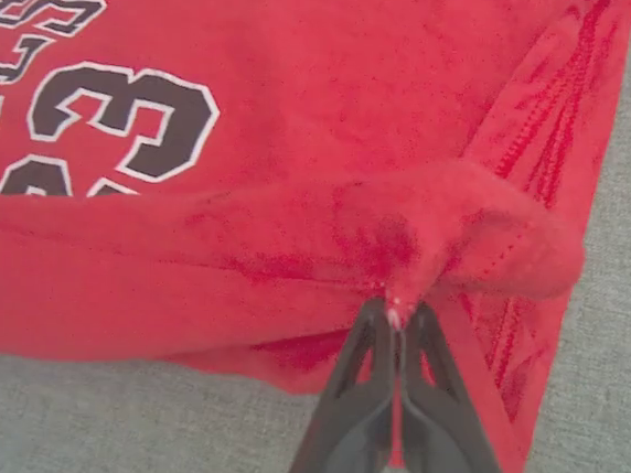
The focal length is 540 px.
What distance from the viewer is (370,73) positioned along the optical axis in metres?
0.197

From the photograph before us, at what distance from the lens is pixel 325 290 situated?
0.128 metres

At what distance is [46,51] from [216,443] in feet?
0.629

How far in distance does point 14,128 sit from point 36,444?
0.129 m

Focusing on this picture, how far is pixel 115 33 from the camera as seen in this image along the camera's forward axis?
24.9 centimetres

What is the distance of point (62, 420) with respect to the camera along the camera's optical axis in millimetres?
182

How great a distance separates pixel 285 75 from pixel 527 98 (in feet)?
0.292

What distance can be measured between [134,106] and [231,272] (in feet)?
0.367

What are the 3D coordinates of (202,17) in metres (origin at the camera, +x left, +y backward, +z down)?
(0.046, -0.237, -0.091)

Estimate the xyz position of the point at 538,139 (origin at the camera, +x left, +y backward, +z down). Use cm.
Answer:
(-6.9, -16.4, -3.0)

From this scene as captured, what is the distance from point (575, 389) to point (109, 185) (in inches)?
6.70

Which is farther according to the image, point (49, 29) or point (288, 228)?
point (49, 29)

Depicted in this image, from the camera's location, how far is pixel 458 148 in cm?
17.4

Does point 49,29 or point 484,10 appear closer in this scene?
point 484,10

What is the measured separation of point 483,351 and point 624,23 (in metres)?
0.127

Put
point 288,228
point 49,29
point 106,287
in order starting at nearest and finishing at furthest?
point 288,228, point 106,287, point 49,29

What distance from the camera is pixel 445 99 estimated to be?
0.183m

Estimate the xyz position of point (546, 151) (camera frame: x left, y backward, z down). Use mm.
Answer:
(-72, -165, -26)

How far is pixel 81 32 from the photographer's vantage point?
0.838 ft

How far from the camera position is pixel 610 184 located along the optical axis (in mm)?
158

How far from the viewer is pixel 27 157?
0.229 metres

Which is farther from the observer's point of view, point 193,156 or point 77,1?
point 77,1

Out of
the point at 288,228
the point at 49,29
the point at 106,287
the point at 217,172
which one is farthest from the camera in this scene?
the point at 49,29
